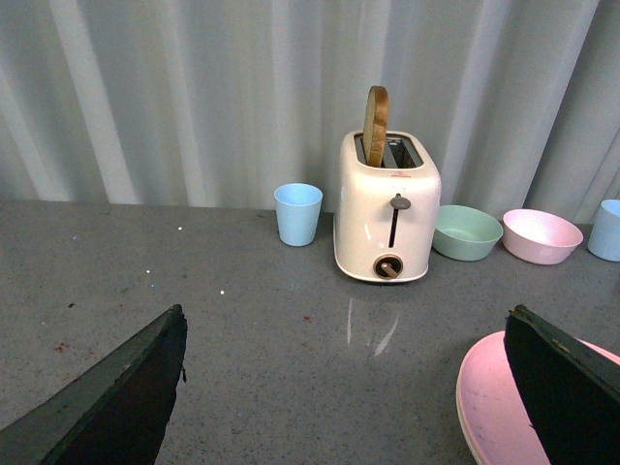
(1) Using the camera axes x right, y down, z forward, what are the x, y, z coordinates of the toaster in mm?
Solution: (99, -44, 484)
